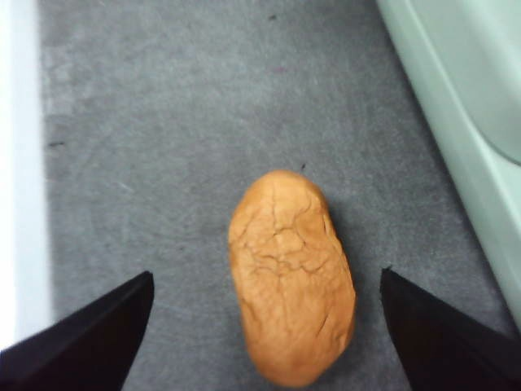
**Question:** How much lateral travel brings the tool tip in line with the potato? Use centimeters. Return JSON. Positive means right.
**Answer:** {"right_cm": 1}

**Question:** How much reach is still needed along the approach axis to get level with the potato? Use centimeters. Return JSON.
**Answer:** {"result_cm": 2}

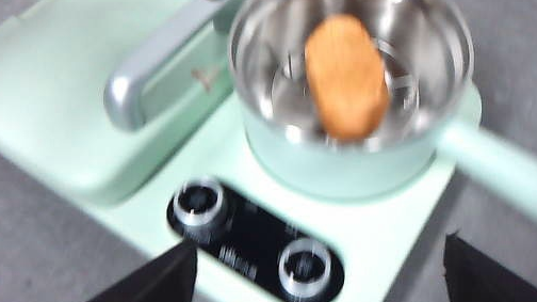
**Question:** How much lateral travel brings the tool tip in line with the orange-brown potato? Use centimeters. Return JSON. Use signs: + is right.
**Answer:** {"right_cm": 2}

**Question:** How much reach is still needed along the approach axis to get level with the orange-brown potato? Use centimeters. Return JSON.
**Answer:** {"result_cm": 19}

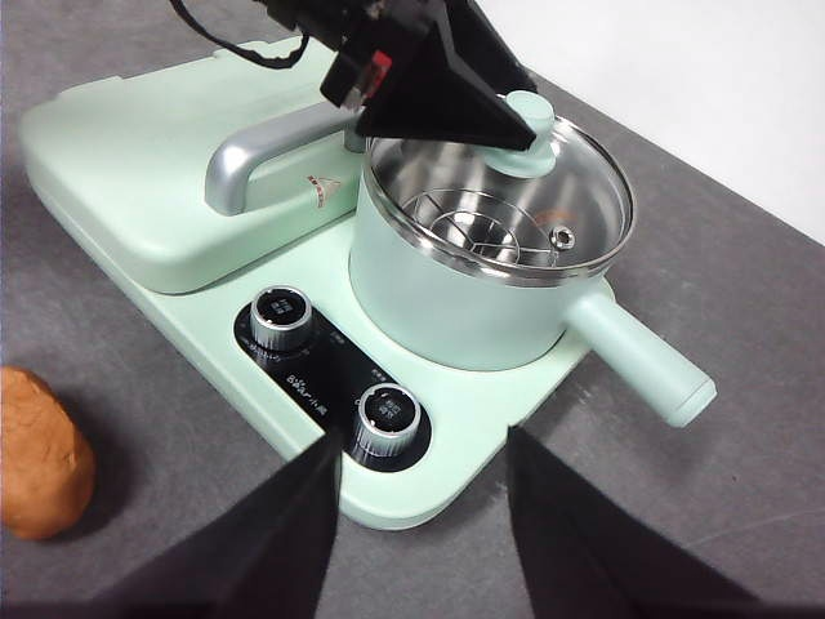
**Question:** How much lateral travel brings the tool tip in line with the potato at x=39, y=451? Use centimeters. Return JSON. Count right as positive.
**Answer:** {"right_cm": -18}

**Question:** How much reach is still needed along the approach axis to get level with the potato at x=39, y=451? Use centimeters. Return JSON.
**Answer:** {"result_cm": 13}

